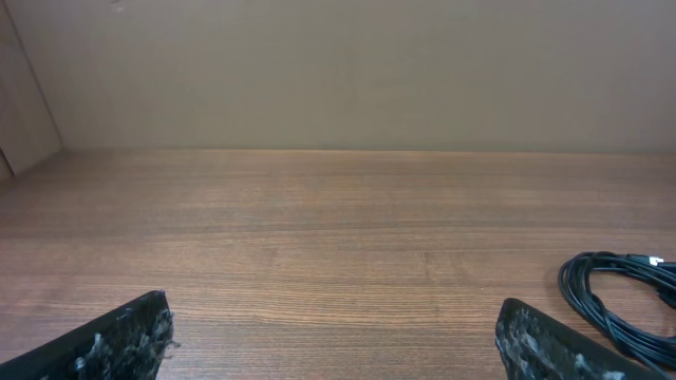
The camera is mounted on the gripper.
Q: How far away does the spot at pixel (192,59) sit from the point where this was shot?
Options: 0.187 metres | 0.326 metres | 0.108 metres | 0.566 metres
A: 0.566 metres
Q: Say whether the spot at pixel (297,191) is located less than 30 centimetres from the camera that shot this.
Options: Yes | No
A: No
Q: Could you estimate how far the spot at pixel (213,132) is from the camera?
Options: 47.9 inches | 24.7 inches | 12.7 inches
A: 24.7 inches
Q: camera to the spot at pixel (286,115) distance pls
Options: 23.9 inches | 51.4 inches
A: 23.9 inches
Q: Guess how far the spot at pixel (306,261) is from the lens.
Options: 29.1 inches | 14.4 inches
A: 14.4 inches
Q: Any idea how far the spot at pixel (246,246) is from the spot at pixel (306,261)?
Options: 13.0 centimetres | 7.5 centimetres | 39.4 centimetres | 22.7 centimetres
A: 7.5 centimetres
